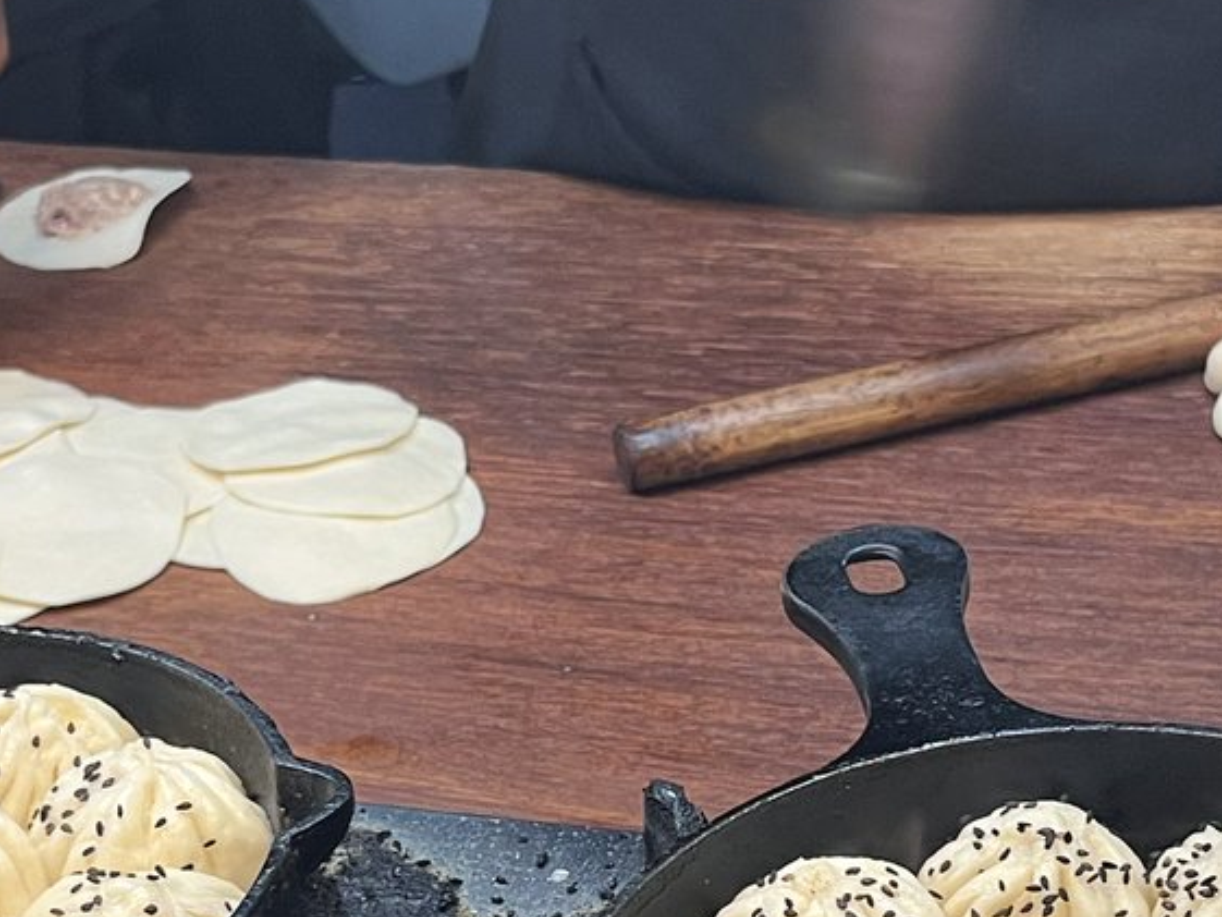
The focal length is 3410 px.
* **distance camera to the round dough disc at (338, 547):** 1.29 m.
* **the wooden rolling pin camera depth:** 1.33 m.
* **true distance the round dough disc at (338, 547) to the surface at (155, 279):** 0.28 m.
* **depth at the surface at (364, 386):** 1.40 m.
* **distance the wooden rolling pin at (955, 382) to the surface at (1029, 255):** 0.16 m.
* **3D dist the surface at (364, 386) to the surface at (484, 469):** 0.08 m.
